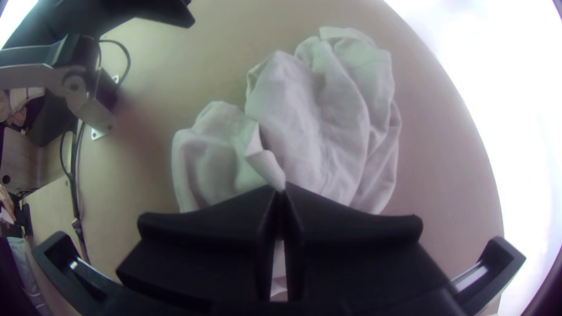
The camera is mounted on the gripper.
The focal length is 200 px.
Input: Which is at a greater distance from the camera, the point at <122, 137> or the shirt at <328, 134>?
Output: the point at <122, 137>
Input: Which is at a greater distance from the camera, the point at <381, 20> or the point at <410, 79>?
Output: the point at <381, 20>
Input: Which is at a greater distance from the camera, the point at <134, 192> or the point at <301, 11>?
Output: the point at <301, 11>
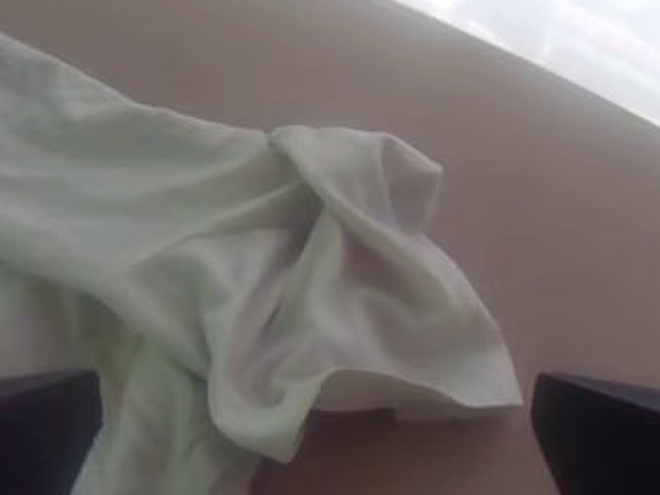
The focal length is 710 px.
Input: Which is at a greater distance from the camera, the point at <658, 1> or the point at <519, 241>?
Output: the point at <658, 1>
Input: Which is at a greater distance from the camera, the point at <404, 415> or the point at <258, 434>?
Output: the point at <404, 415>
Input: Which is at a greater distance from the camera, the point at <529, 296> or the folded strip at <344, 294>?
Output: the point at <529, 296>
